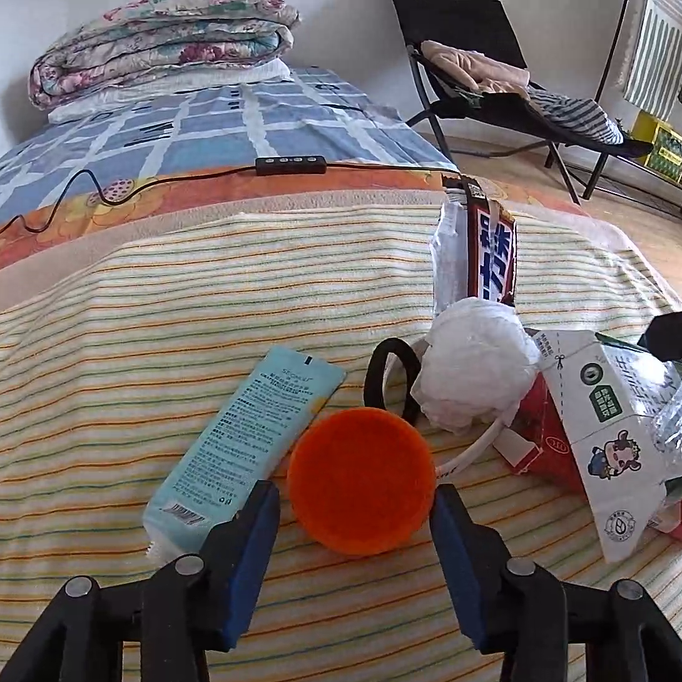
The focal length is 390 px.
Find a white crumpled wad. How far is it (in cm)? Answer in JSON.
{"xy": [474, 369], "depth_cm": 13.5}
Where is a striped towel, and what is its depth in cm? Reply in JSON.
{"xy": [111, 349], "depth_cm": 15.6}
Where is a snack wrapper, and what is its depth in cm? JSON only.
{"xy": [493, 256], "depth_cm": 14.6}
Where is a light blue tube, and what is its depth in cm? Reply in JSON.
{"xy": [249, 440], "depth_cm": 13.5}
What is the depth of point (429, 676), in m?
0.104
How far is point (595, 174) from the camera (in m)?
1.155
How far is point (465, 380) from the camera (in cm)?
13.6
